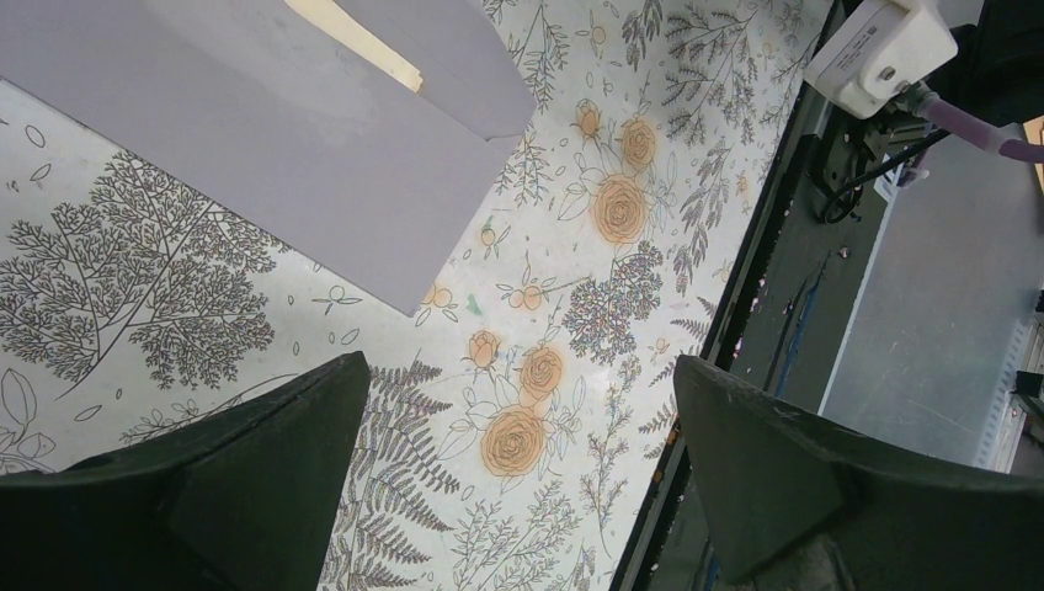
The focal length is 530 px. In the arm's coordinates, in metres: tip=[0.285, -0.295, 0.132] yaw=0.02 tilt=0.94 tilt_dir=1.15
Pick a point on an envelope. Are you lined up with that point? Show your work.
Envelope: pixel (350, 160)
Where the gripper would land if lowered vertically: (394, 329)
Offset right in the image: about -0.020 m
Offset up in the image: about 0.076 m
Image right, in the arm's axes = (cos(yaw), sin(yaw)) = (cos(0.02), sin(0.02)) = (1.000, 0.020)
Image up, in the arm's axes = (-sin(yaw), cos(yaw)) = (-0.020, 1.000)
Move = offset right * image right + offset up * image up = -0.020 * (1.000, 0.020) + 0.076 * (-0.020, 1.000) = (-0.022, 0.076) m
Target = tip + move = (0.285, -0.295) + (-0.022, 0.076) = (0.263, -0.219) m
Length of the move = sqrt((-0.022)^2 + 0.076^2) = 0.079 m
Lined up (within 0.02 m)? 0.079 >= 0.02, so no
